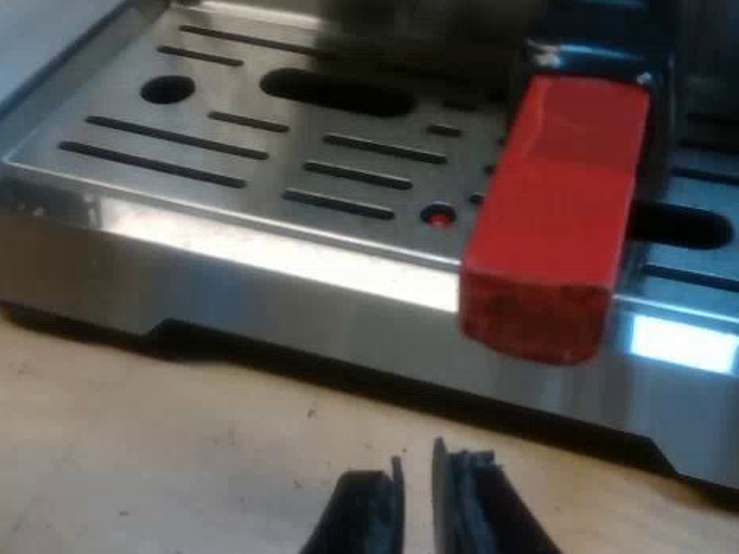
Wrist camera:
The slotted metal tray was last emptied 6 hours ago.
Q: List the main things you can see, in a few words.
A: Slotted metal tray, red and black handle, tabletop, gripper fingers
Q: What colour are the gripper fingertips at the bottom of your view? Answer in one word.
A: Black
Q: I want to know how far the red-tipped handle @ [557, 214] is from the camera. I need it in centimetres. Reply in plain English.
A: The camera sees the red-tipped handle @ [557, 214] at a depth of 14.0 centimeters.
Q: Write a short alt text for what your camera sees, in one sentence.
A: A red and black handle juts out over a slotted metal drip tray on a light tabletop.
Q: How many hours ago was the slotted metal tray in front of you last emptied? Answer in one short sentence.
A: It was last emptied 6 hours ago.
